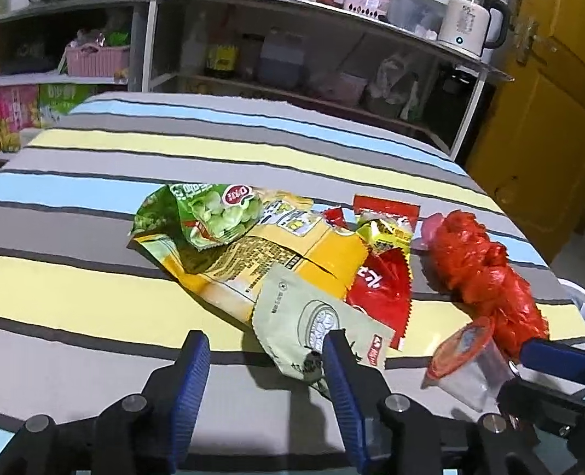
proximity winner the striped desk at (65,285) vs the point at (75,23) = striped desk at (65,285)
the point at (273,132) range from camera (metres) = 0.39
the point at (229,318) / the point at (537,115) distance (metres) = 1.33
